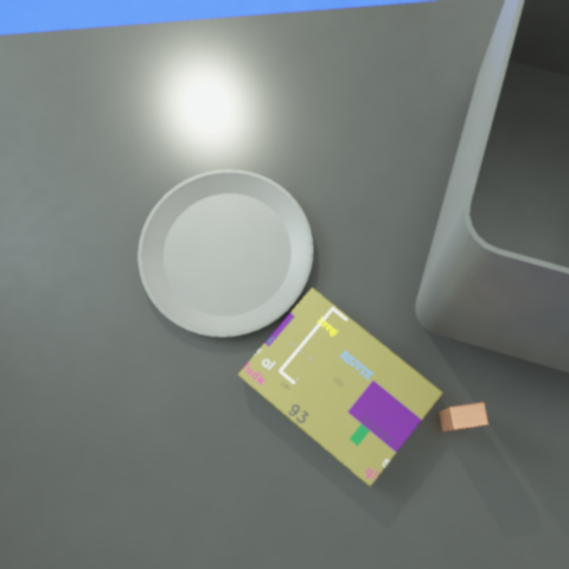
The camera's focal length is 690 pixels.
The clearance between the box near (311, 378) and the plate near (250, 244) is 7 millimetres.
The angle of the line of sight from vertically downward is 15 deg.
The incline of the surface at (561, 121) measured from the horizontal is 0 deg.
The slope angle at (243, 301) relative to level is 0 deg.
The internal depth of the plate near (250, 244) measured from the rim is 10 millimetres.
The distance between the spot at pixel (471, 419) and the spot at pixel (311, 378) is 143 millimetres.
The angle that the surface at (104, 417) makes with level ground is 0 deg.
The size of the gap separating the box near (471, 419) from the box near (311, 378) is 9 millimetres.
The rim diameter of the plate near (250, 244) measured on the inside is 159 millimetres.
